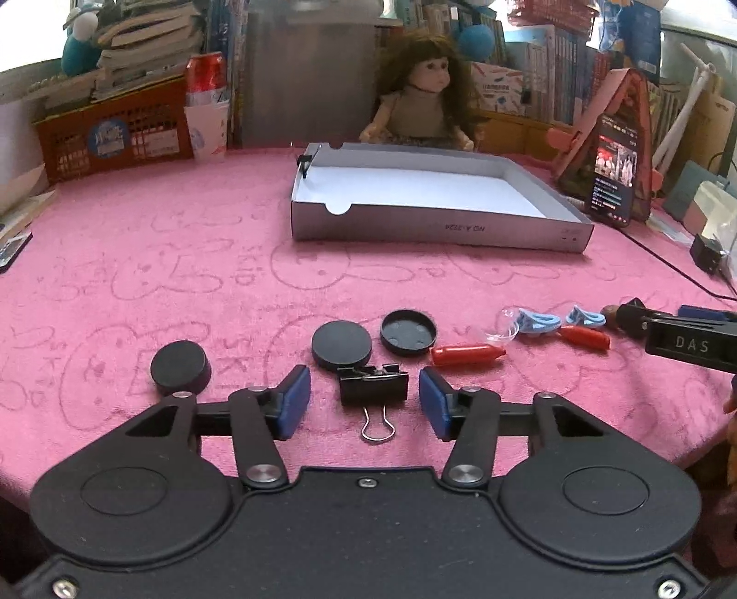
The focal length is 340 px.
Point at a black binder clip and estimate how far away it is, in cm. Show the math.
Pixel: (364, 385)
Edges: (344, 406), (403, 402)
Apparent size = √((403 - 344)² + (406 - 402)²) = 59 px
Real size ≈ 2.9 cm
Depth = focal length · real size / apparent size = 340 · 2.9 / 59 = 16.7 cm
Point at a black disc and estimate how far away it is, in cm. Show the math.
Pixel: (341, 344)
Edges: (312, 350), (371, 338)
Apparent size = √((371 - 312)² + (350 - 338)²) = 60 px
Real size ≈ 3.3 cm
Depth = focal length · real size / apparent size = 340 · 3.3 / 60 = 18.7 cm
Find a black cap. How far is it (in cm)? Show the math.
Pixel: (408, 331)
Edges: (380, 332), (436, 332)
Apparent size = 436 - 380 = 56 px
Real size ≈ 3.4 cm
Depth = focal length · real size / apparent size = 340 · 3.4 / 56 = 20.6 cm
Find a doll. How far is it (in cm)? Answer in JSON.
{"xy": [423, 84], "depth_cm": 46.1}
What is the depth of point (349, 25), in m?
0.473
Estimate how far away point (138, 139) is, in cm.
48.6
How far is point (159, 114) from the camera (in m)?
0.468
